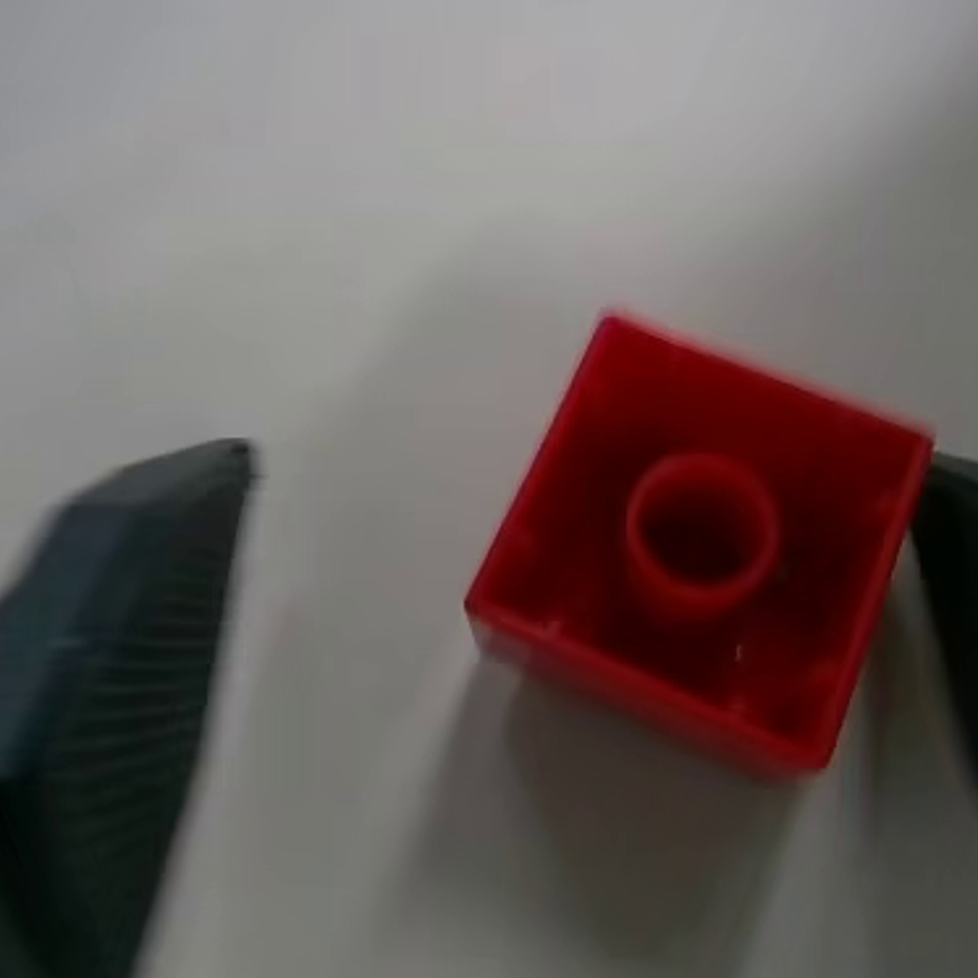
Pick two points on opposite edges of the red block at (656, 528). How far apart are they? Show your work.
Real size ~ 3.0 cm
Edges: (528, 478), (877, 615)
Size in the image = sqrt((877 - 528)**2 + (615 - 478)**2) = 375 px
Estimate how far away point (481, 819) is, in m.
0.099
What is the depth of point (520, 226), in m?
0.125
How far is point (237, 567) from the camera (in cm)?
10.4
